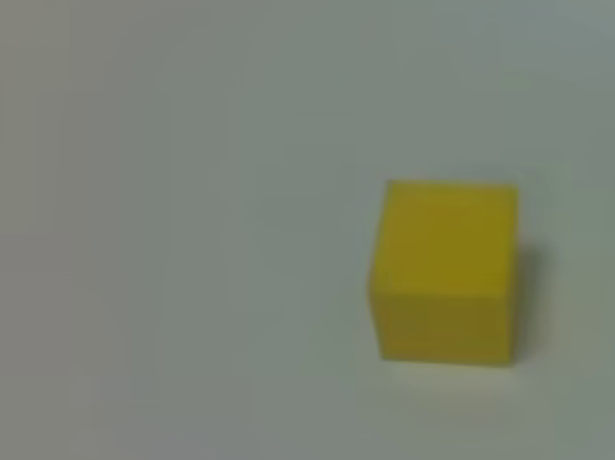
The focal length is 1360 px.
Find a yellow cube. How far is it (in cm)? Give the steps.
Position in the image: (447, 270)
Edges: (440, 362), (447, 185)
Size in pixels = sqrt((447 - 440)**2 + (362 - 185)**2) = 177 px
True size ~ 5.2 cm
Depth = focal length * true size / size in pixels = 1360 * 5.2 / 177 = 40.0 cm
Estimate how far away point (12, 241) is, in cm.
43.6
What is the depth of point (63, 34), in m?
0.495
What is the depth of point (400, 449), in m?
0.387
